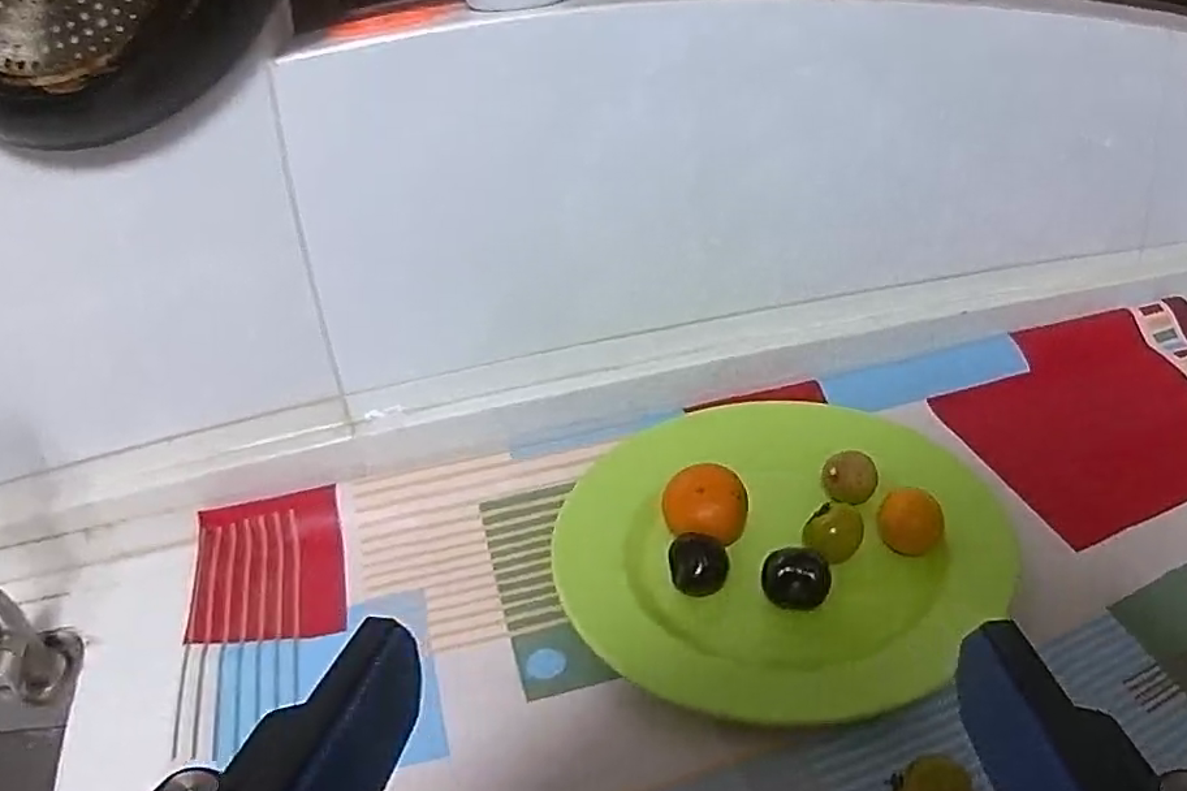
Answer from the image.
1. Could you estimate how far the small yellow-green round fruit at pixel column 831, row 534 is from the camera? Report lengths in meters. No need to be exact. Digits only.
0.36
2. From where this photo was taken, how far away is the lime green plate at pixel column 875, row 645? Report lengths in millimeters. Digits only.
329
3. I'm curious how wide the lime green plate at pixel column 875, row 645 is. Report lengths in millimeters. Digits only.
217
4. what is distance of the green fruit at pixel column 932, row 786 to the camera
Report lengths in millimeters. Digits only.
253
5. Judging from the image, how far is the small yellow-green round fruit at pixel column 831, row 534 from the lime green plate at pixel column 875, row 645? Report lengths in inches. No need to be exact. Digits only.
2
